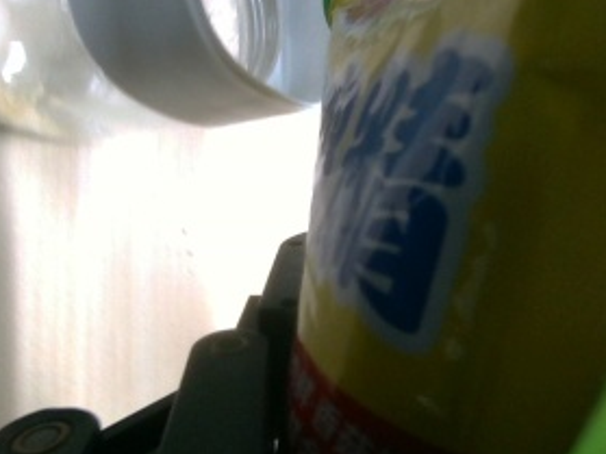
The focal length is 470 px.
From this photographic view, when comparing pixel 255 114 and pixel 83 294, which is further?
pixel 83 294

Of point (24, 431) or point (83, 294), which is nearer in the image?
point (24, 431)

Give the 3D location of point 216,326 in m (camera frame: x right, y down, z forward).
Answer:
(-0.046, 0.055, 0.262)

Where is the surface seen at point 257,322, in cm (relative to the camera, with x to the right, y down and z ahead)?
(-0.9, 1.9, 9.3)

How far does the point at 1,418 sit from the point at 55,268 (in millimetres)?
53

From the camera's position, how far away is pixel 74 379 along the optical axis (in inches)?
7.45

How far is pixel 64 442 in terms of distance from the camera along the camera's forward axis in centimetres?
6.6

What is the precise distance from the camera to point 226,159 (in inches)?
10.84

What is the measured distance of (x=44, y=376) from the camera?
179 millimetres

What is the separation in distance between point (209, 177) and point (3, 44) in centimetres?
11.0

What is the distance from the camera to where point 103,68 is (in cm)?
12.5

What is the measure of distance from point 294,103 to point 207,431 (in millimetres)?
96

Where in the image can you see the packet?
(491,246)

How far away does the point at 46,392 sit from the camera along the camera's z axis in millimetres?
180

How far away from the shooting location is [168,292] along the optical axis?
233mm

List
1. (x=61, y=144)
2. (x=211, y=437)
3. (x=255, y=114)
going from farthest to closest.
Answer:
(x=61, y=144) > (x=255, y=114) > (x=211, y=437)

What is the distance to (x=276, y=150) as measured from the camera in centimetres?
32.1

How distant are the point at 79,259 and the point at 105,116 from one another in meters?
0.061
